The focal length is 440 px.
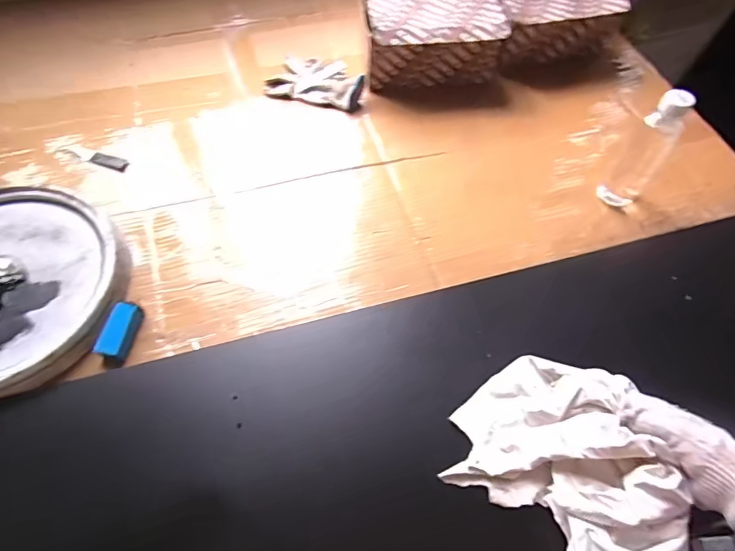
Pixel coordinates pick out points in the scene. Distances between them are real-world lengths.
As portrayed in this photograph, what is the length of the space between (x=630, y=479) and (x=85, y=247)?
69.3cm

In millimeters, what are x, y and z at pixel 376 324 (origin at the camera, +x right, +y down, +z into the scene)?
(14, 75, 668)

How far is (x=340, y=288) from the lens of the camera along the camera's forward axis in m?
0.603

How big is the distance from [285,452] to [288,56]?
2.327 feet

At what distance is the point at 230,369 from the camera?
0.572 m

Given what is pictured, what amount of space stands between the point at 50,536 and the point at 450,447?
498 mm

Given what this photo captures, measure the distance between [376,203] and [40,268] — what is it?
461mm

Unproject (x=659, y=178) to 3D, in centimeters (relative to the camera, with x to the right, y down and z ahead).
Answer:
(50.6, -16.9, 76.0)

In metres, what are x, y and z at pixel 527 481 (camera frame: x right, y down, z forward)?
(0.175, 0.226, 0.478)

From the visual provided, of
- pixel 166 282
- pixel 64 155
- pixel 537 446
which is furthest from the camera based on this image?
pixel 64 155

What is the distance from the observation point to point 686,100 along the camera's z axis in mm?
554

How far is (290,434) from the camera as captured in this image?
59.0 centimetres

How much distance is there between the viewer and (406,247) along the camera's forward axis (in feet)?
2.104

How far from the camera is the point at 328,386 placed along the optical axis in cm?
63.0

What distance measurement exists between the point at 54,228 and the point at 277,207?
0.300 metres

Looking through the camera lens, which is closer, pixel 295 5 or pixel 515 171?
pixel 515 171

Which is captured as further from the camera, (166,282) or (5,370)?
(166,282)

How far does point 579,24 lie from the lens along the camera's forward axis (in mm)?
812

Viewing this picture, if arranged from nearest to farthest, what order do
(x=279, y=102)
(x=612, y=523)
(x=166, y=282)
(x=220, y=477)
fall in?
(x=612, y=523) → (x=220, y=477) → (x=166, y=282) → (x=279, y=102)

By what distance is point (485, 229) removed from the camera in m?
0.678

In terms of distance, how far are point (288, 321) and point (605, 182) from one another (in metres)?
0.554

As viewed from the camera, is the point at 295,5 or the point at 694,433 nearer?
the point at 694,433

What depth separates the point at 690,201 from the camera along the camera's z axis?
73.8 cm
